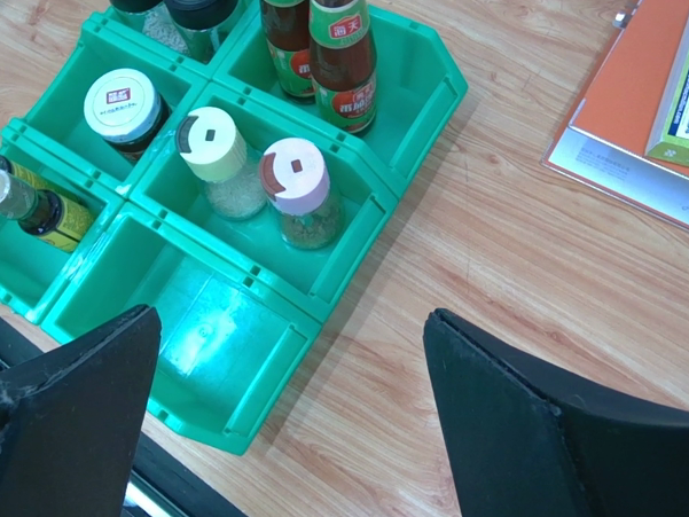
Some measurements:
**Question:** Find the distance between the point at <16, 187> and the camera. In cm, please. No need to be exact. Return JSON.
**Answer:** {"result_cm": 31}

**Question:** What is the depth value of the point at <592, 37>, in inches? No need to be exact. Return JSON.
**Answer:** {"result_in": 19}

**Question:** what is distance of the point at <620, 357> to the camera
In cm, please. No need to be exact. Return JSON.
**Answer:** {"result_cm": 41}

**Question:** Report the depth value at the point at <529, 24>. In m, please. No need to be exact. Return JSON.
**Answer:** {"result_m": 0.49}

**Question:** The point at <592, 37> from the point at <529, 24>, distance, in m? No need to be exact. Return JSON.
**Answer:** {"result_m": 0.06}

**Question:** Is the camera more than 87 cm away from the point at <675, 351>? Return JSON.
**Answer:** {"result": false}

